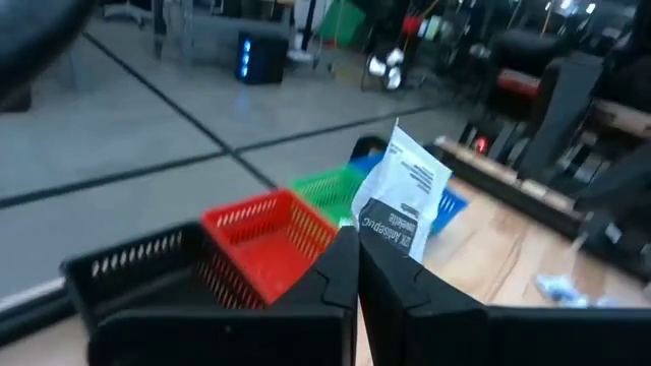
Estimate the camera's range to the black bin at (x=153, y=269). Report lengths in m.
0.299 m
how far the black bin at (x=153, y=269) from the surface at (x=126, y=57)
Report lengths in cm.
386.1 cm
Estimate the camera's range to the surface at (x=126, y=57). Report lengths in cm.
335.1 cm
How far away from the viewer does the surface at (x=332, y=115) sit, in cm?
329.2 cm
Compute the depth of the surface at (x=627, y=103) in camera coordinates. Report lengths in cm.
18.5 cm
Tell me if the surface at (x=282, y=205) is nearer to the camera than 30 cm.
nope
